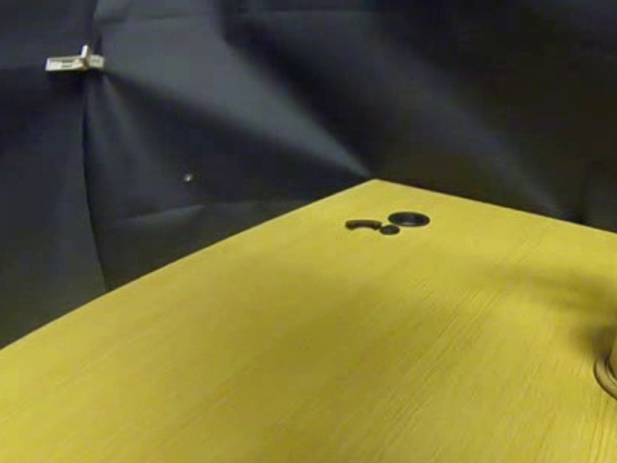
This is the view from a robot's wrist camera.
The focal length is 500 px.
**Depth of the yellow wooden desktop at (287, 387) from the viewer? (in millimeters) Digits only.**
325

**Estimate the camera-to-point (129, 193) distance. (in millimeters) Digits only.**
734

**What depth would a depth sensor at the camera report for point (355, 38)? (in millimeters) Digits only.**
653

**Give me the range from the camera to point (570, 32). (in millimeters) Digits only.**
479

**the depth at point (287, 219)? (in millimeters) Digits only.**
639

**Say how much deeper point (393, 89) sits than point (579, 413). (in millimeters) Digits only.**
399

